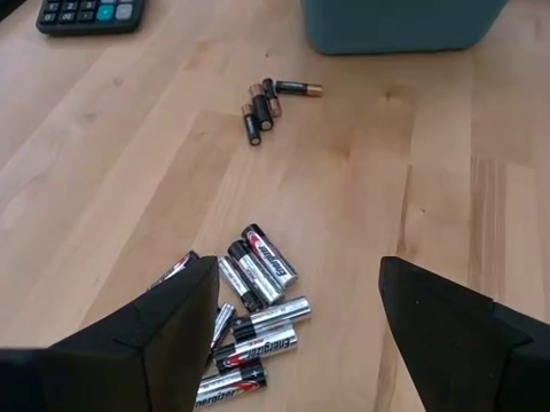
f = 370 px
To place the teal bin located at (353, 26) at the small battery located at (236, 354), would a person move it down or up in the picture? Return JSON.
Answer: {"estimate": "down"}
Compared with the teal bin located at (353, 26), is the small battery located at (236, 354) further right or left in the photo? Return JSON.
Answer: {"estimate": "left"}
Picture the gripper moving 0.15m forward the way it points: would its fingertips end up short of the teal bin located at (353, 26)? Return JSON.
Answer: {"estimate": true}
